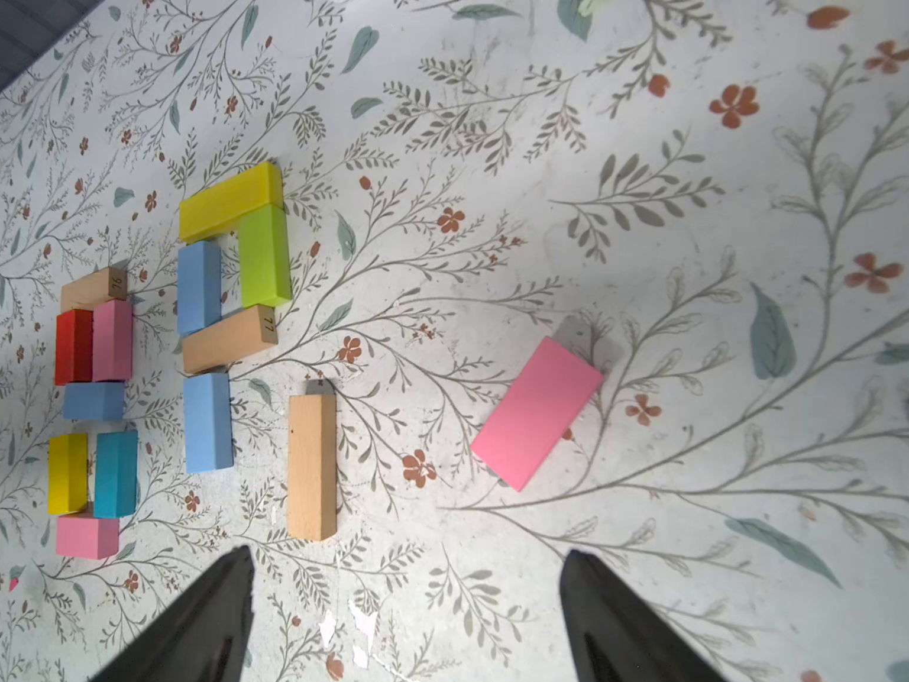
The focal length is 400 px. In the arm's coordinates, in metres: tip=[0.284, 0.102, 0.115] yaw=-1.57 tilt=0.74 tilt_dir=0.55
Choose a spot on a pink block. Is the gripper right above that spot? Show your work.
Pink block: at (557, 382)
Spot straight below the gripper: (510, 495)
Offset right in the image ≈ 0.025 m
Offset up in the image ≈ 0.049 m
Image right, in the arm's axes = (cos(yaw), sin(yaw)) = (cos(-1.57), sin(-1.57)) = (0.001, -1.000)
Image up, in the arm's axes = (-sin(yaw), cos(yaw)) = (1.000, 0.001)
Move = offset right * image right + offset up * image up = 0.025 * (0.001, -1.000) + 0.049 * (1.000, 0.001) = (0.049, -0.025) m
Target = tip + move = (0.284, 0.102) + (0.049, -0.025) = (0.333, 0.077) m
Distance to move = sqrt(0.049^2 + (-0.025)^2) = 0.055 m
Lined up (within 0.02 m)? 0.055 >= 0.02, so no
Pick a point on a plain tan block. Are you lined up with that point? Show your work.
Plain tan block: at (313, 407)
Spot straight below the gripper: (510, 495)
Offset right in the image ≈ -0.108 m
Offset up in the image ≈ 0.038 m
Image right, in the arm's axes = (cos(yaw), sin(yaw)) = (cos(-1.57), sin(-1.57)) = (0.001, -1.000)
Image up, in the arm's axes = (-sin(yaw), cos(yaw)) = (1.000, 0.001)
Move = offset right * image right + offset up * image up = -0.108 * (0.001, -1.000) + 0.038 * (1.000, 0.001) = (0.038, 0.108) m
Target = tip + move = (0.284, 0.102) + (0.038, 0.108) = (0.322, 0.210) m
Distance to move = sqrt(0.038^2 + 0.108^2) = 0.114 m
Lined up (within 0.02 m)? 0.114 >= 0.02, so no
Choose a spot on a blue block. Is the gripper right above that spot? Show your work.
Blue block: at (206, 388)
Spot straight below the gripper: (510, 495)
Offset right in the image ≈ -0.199 m
Offset up in the image ≈ 0.050 m
Image right, in the arm's axes = (cos(yaw), sin(yaw)) = (cos(-1.57), sin(-1.57)) = (0.001, -1.000)
Image up, in the arm's axes = (-sin(yaw), cos(yaw)) = (1.000, 0.001)
Move = offset right * image right + offset up * image up = -0.199 * (0.001, -1.000) + 0.050 * (1.000, 0.001) = (0.050, 0.199) m
Target = tip + move = (0.284, 0.102) + (0.050, 0.199) = (0.334, 0.301) m
Distance to move = sqrt(0.050^2 + 0.199^2) = 0.205 m
Lined up (within 0.02 m)? 0.205 >= 0.02, so no
